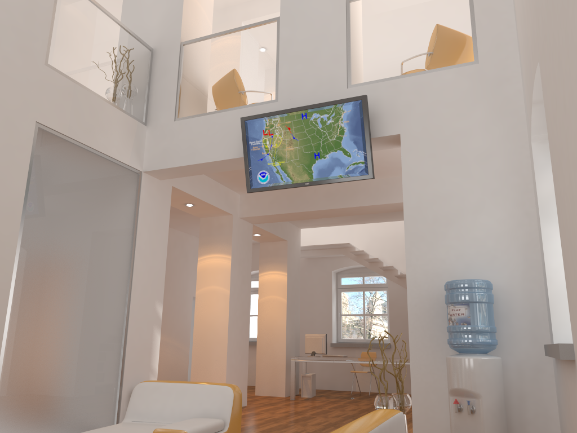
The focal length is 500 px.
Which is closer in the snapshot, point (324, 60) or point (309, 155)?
point (309, 155)

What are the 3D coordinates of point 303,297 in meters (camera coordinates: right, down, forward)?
(0.35, 1.90, 11.75)

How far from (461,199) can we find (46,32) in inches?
170

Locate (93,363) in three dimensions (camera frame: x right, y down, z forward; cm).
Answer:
(-203, 152, 519)

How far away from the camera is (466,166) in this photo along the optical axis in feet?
15.0

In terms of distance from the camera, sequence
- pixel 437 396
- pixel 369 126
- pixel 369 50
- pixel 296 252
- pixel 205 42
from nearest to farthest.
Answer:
pixel 437 396
pixel 369 126
pixel 369 50
pixel 205 42
pixel 296 252

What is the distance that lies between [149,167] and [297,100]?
6.63 feet

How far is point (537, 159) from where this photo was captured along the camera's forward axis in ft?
13.3

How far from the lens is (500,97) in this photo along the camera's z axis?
461cm

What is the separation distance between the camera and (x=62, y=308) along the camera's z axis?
4883 mm

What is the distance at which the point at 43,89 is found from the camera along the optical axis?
487cm

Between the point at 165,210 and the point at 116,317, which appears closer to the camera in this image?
the point at 116,317

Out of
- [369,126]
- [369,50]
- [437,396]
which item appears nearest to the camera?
[437,396]

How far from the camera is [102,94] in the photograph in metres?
5.64

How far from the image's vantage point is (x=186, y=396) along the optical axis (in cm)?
390

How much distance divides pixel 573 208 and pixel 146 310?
4971mm

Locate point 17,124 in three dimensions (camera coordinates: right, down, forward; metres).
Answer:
(-2.48, -0.84, 4.57)

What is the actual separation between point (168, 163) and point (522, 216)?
154 inches

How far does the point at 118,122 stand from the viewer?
19.0 ft

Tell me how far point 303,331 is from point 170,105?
22.7 ft

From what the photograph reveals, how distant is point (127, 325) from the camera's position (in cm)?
568

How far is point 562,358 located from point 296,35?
4396 millimetres

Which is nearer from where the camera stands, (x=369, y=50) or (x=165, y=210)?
(x=369, y=50)
